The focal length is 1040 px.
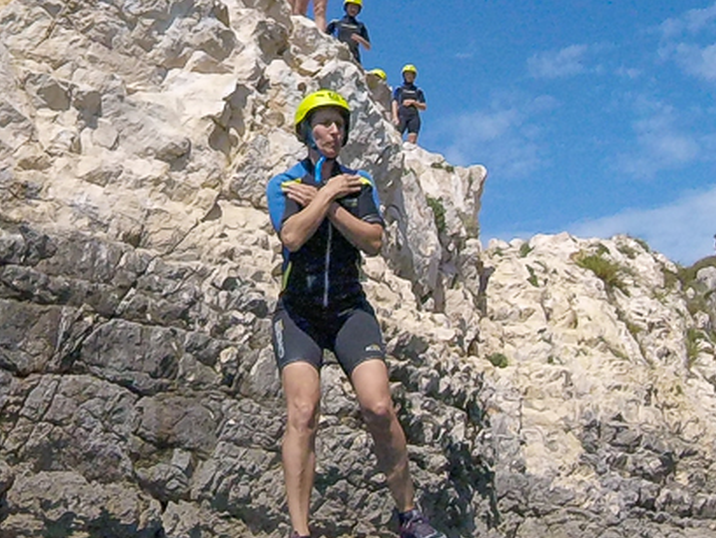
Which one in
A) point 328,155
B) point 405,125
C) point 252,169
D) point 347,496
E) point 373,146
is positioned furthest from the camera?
point 405,125

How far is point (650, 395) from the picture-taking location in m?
14.3

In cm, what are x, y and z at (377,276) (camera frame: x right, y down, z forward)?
(22, 7, 1133)

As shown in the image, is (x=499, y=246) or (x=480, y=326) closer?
(x=480, y=326)

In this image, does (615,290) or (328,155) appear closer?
(328,155)

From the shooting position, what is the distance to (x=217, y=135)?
10.5 m

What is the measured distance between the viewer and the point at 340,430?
334 inches

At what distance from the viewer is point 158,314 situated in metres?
8.49

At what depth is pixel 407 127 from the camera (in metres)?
16.6

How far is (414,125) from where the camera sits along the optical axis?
654 inches

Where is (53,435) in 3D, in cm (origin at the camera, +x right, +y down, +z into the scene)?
(-225, 123, 776)

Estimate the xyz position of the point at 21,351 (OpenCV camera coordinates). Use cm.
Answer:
(-255, 62, 796)

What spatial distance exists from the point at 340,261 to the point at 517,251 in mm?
11274

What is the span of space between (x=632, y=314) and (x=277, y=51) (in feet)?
26.8

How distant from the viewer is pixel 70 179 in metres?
9.38

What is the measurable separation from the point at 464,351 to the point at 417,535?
607 cm

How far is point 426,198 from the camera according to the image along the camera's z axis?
14.1 m

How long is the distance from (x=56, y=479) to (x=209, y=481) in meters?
1.12

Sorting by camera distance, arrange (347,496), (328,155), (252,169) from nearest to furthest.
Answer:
(328,155) → (347,496) → (252,169)

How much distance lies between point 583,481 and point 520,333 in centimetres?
362

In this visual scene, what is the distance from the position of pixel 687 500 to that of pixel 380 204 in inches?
204

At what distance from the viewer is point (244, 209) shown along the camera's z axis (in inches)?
394

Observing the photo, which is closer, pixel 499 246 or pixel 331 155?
pixel 331 155
